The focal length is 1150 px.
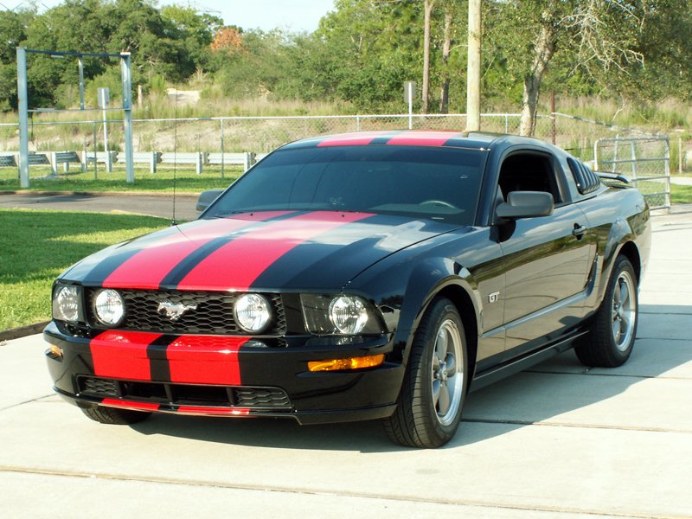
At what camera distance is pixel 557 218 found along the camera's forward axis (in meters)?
6.81

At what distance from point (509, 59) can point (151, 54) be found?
46027mm

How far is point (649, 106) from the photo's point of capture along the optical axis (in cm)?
4572

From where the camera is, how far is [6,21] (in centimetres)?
6900

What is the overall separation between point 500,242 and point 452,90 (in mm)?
46513

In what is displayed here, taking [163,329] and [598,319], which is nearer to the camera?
[163,329]

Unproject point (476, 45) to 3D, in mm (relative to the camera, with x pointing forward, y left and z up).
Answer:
(18938, -2149, 3534)

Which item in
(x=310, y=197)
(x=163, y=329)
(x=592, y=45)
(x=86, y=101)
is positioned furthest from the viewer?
(x=86, y=101)

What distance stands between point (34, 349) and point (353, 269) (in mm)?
3923

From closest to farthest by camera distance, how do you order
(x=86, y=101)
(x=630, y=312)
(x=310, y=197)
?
(x=310, y=197), (x=630, y=312), (x=86, y=101)

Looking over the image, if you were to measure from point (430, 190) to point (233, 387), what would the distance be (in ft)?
6.06

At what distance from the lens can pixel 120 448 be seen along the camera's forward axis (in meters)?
5.47

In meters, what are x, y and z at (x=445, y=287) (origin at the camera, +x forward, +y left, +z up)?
(5.40, -0.47, -0.13)

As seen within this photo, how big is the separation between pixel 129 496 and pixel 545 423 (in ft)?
7.47

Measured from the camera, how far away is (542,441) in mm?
5535

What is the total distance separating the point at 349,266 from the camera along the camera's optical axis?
5.05m

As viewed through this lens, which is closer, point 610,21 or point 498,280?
point 498,280

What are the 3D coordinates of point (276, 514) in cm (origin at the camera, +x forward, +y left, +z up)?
(441, 27, -98)

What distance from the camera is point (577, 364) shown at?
768 centimetres

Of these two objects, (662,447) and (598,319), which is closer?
(662,447)

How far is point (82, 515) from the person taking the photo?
175 inches

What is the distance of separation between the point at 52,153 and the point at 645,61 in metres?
16.9

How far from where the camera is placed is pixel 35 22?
73.2m
